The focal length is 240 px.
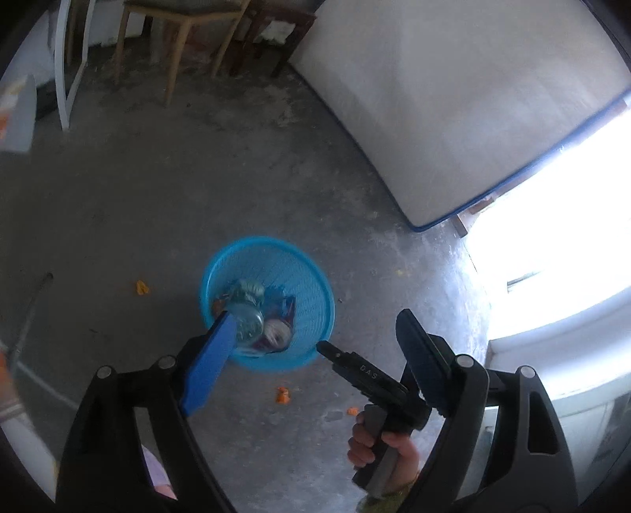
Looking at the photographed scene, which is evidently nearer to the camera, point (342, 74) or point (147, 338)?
point (147, 338)

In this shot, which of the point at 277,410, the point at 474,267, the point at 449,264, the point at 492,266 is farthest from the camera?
the point at 492,266

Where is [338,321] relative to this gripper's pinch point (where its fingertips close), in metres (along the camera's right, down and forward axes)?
(0.065, 0.183, 0.596)

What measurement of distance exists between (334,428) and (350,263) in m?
0.555

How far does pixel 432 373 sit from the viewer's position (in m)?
0.077

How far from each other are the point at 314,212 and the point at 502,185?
0.811m

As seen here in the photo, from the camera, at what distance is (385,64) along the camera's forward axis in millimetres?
890

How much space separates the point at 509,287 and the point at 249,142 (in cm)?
251.0

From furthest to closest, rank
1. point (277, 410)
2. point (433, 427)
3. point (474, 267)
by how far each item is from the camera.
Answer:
point (474, 267) → point (433, 427) → point (277, 410)

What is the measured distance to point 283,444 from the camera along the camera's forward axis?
1.598 feet

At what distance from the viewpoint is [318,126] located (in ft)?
3.594

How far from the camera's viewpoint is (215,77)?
0.877m

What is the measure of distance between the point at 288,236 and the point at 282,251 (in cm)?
28.6

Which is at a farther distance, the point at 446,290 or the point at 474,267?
the point at 474,267

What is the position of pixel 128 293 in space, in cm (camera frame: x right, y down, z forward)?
(-45.6, 10.3, 44.8)

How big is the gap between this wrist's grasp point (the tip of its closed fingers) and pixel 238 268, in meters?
0.386

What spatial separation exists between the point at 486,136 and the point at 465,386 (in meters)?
1.088

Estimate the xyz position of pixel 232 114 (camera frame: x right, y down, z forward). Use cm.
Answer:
(-34.9, -56.0, 83.6)

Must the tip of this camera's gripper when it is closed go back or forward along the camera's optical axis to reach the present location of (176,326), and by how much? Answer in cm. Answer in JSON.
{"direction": "forward", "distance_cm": 35.7}

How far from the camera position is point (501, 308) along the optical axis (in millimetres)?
1594

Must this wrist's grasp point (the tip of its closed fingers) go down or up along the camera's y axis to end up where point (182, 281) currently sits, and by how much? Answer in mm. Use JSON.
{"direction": "down", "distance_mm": 43}

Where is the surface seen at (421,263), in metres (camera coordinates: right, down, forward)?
(0.503, 0.062, 1.089)

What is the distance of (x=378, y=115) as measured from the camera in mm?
1038

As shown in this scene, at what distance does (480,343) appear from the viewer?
3.900ft

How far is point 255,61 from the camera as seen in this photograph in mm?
1098

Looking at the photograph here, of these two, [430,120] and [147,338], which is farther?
[430,120]

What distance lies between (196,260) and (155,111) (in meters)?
0.630
